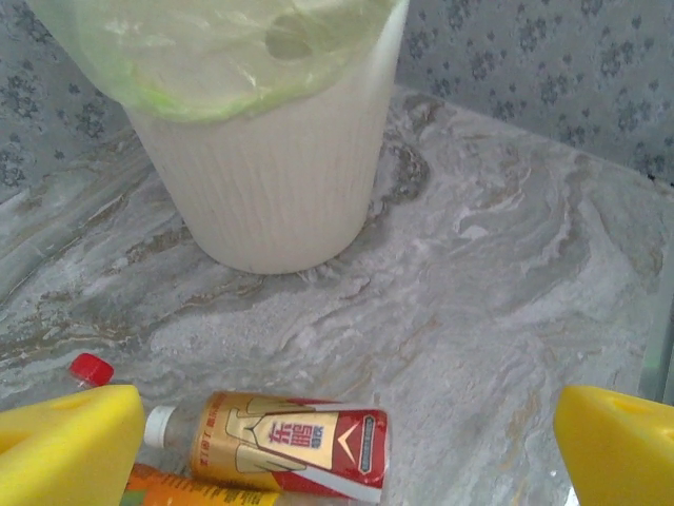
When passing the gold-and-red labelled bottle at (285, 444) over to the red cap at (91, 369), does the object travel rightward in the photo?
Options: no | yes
no
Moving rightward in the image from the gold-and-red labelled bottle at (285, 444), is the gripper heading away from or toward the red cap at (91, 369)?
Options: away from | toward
away from
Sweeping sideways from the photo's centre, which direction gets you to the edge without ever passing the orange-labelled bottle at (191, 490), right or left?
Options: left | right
right
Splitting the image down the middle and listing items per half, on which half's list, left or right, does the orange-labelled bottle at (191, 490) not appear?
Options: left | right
right
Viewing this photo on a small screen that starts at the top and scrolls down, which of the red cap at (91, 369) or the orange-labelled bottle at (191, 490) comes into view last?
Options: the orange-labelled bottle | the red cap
the orange-labelled bottle
